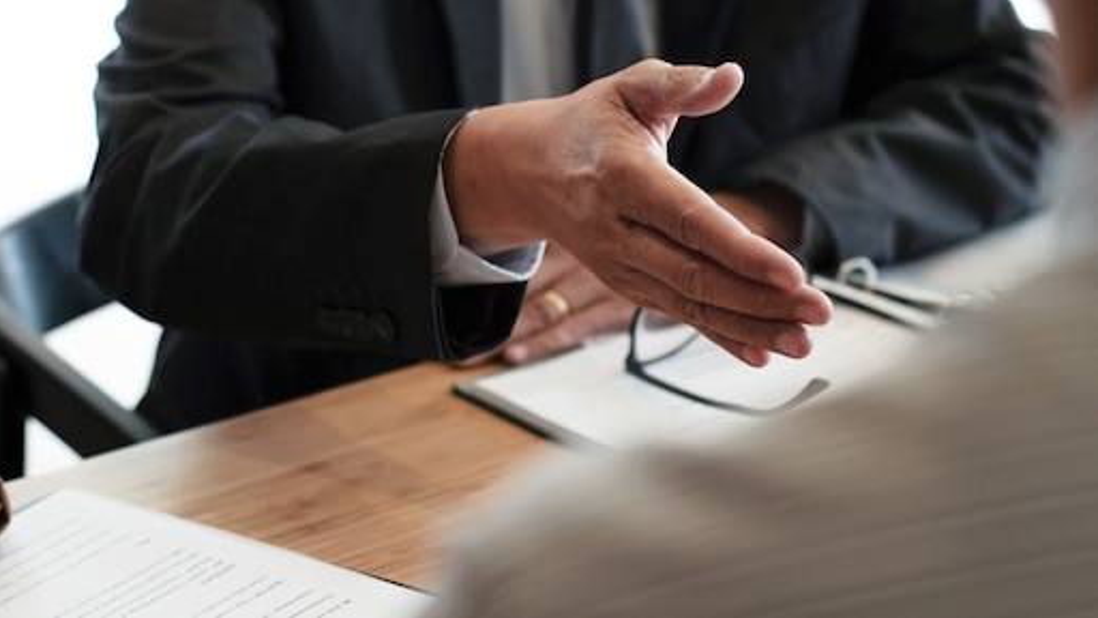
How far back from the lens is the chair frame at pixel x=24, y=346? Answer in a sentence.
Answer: I'd estimate 1.36 metres.
